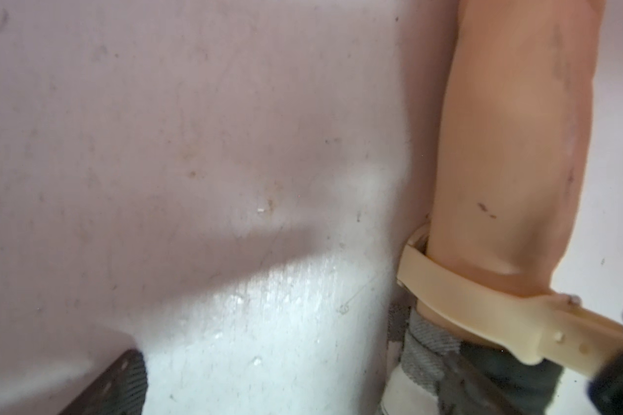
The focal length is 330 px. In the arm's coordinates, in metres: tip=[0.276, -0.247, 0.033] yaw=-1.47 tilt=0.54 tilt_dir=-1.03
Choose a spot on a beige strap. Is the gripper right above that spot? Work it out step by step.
Beige strap: pixel (544, 325)
Where the gripper would land: (255, 327)
Error right in the image ≈ 0.079 m
Error up in the image ≈ 0.005 m
Image right, in the arm's axes = (cos(yaw), sin(yaw)) = (cos(-1.47), sin(-1.47)) = (0.101, -0.995)
Image up, in the arm's axes = (-sin(yaw), cos(yaw)) = (0.995, 0.101)
Move = error right × image right + error up × image up = 0.079 × (0.101, -0.995) + 0.005 × (0.995, 0.101) = (0.013, -0.078) m
Goal = tip + move = (0.276, -0.247) + (0.013, -0.078) = (0.289, -0.325) m
Distance to move = √(0.013² + (-0.078)²) = 0.079 m
Lined up (within 0.02 m)? 0.079 ≥ 0.02, so no
